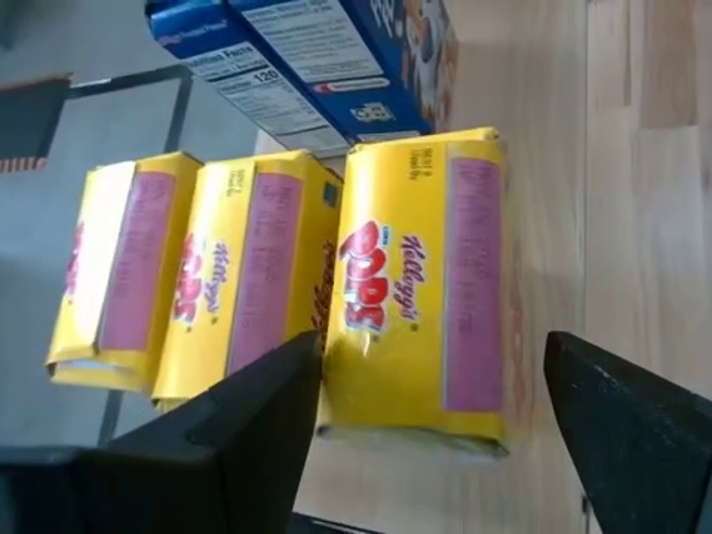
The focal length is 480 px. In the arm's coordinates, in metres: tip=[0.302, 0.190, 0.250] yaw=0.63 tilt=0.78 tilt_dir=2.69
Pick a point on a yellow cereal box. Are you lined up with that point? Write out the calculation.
Yellow cereal box: at (137, 193)
Where the gripper would land if lowered straight down: (440, 355)
Error right in the picture ≈ -0.087 m
Error up in the picture ≈ 0.050 m
Picture right, in the arm's axes = (cos(yaw), sin(yaw)) = (cos(0.63), sin(0.63)) = (0.808, 0.589)
Picture up, in the arm's axes = (-sin(yaw), cos(yaw)) = (-0.589, 0.808)
Move = error right × picture right + error up × picture up = -0.087 × (0.808, 0.589) + 0.050 × (-0.589, 0.808) = (-0.100, -0.011) m
Target = tip + move = (0.302, 0.190) + (-0.100, -0.011) = (0.202, 0.179) m
Distance to move = √((-0.100)² + (-0.011)²) = 0.101 m
Lined up (within 0.02 m)? 0.101 ≥ 0.02, so no
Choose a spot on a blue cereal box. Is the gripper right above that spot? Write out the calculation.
Blue cereal box: at (368, 49)
Where the gripper would land if lowered straight down: (440, 355)
Error right in the picture ≈ -0.032 m
Error up in the picture ≈ 0.116 m
Picture right, in the arm's axes = (cos(yaw), sin(yaw)) = (cos(0.63), sin(0.63)) = (0.808, 0.589)
Picture up, in the arm's axes = (-sin(yaw), cos(yaw)) = (-0.589, 0.808)
Move = error right × picture right + error up × picture up = -0.032 × (0.808, 0.589) + 0.116 × (-0.589, 0.808) = (-0.094, 0.075) m
Target = tip + move = (0.302, 0.190) + (-0.094, 0.075) = (0.208, 0.265) m
Distance to move = √((-0.094)² + 0.075²) = 0.120 m
Lined up (within 0.02 m)? 0.120 ≥ 0.02, so no
